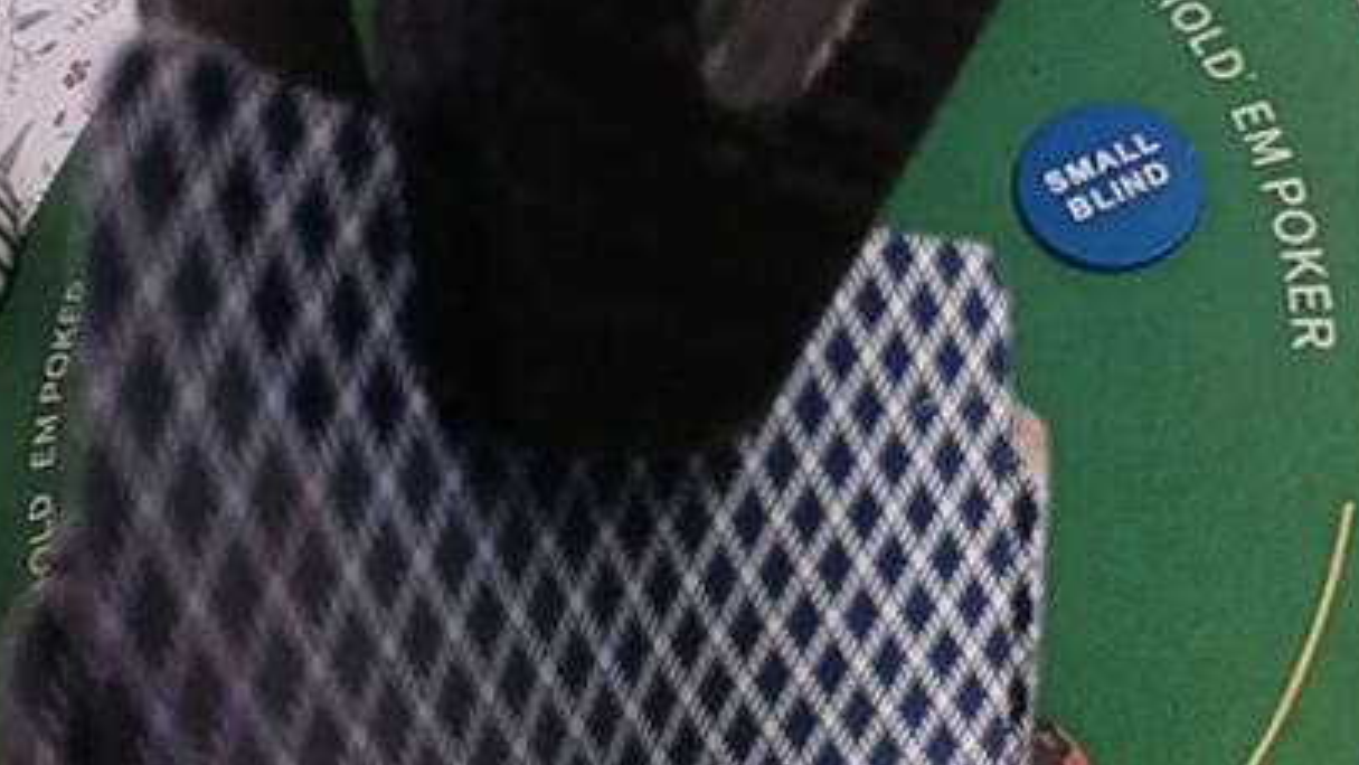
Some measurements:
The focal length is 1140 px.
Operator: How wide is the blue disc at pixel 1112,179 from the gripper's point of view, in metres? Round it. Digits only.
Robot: 0.05
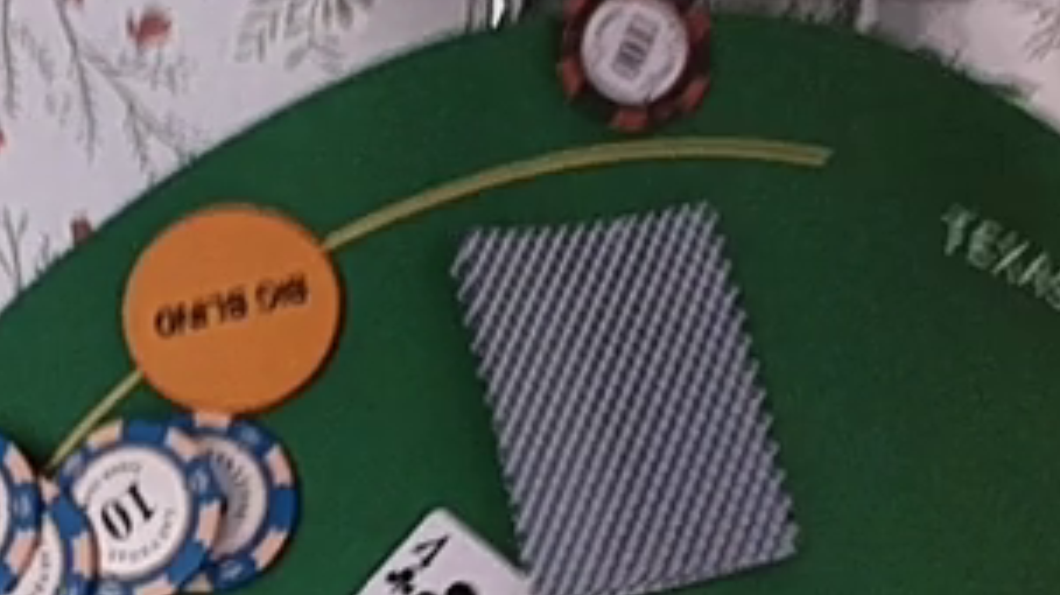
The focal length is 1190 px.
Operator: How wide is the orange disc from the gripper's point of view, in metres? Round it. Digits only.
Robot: 0.05
